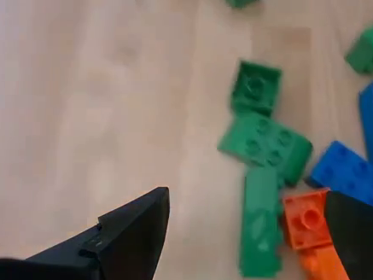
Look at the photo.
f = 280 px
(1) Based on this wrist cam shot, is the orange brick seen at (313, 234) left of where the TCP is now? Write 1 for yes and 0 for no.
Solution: 0
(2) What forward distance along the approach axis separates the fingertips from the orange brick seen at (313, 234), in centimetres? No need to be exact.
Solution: approximately 5 cm
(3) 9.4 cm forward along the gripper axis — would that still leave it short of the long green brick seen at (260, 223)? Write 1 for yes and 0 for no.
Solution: 0
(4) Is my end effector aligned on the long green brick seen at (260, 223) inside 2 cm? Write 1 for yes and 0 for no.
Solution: 0
